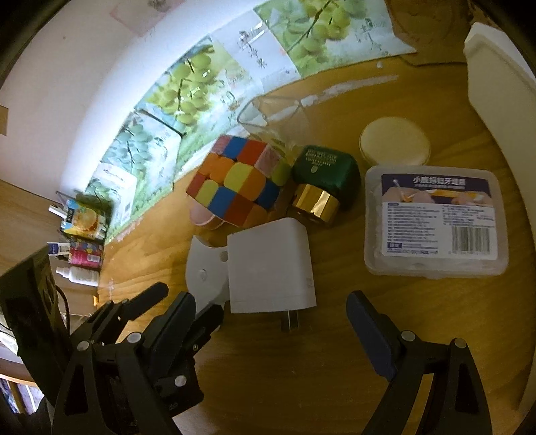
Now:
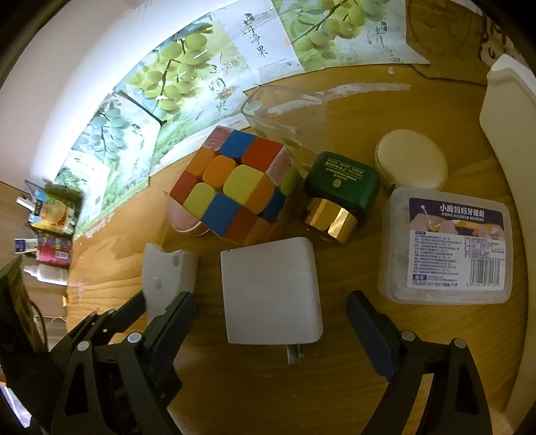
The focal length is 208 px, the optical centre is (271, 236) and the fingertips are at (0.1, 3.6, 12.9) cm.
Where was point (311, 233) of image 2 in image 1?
[302, 217]
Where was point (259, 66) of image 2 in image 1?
[261, 77]
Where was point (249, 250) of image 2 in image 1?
[248, 232]
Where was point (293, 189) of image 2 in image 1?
[286, 181]
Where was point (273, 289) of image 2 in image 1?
[267, 262]
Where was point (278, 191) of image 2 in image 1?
[270, 182]
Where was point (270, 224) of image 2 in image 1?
[267, 210]
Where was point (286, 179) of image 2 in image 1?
[276, 171]
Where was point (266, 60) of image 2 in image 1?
[267, 71]
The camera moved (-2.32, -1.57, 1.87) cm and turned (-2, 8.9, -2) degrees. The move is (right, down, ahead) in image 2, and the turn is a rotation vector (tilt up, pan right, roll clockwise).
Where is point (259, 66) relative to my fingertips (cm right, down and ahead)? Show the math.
Match in image 1: (261, 77)
Lens distortion: too large to triangulate
Depth by eye ≈ 18.9 cm
Right of the camera ≈ -1.5 cm
Down from the camera ≈ -20.8 cm
From the fingertips = (right, down, depth) - fingertips = (-1.5, -20.8, 18.9) - (0.1, 3.6, 12.9) = (-1.6, -24.4, 6.0) cm
Between the fingers? no
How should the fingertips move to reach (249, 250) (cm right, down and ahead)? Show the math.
Match in image 1: (248, 232)
Lens distortion: small
With the camera's turn undone = (248, 232) rotated by (2, -8.9, 2) degrees = (215, 223)
Disparity in x = 215 - 249 = -34 px
Pixels from centre = 215 - 271 = -56 px
Depth = (focal length * move right - pixels from centre * move ahead) / disparity = (208 * (-2.32) - (-56) * 1.87) / (-34) = (-482.56 - (-104.72)) / (-34) = -377.84 / (-34) = 11.1 cm
Right of the camera = (x - centre x) * depth / focal length = (249 - 271) * 11.1 / 208 = -1.2 cm
Down from the camera = (y - centre y) * depth / focal length = (250 - 236) * 11.1 / 208 = 0.7 cm
From the fingertips = (right, down, depth) - fingertips = (-1.2, 0.7, 11.1) - (0.1, 3.6, 12.9) = (-1.3, -2.9, -1.8) cm
Between the fingers? no
